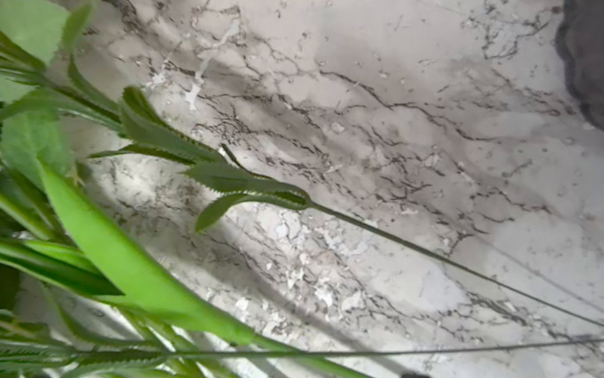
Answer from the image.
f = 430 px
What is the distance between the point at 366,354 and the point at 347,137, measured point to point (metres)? 0.099 m
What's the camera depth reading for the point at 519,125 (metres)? 0.221 m
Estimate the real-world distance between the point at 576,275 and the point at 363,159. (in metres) 0.112 m
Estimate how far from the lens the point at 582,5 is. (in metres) 0.204 m
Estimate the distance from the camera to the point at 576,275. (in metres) 0.233 m
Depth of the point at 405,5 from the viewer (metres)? 0.207 m
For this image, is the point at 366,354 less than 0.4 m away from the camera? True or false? True
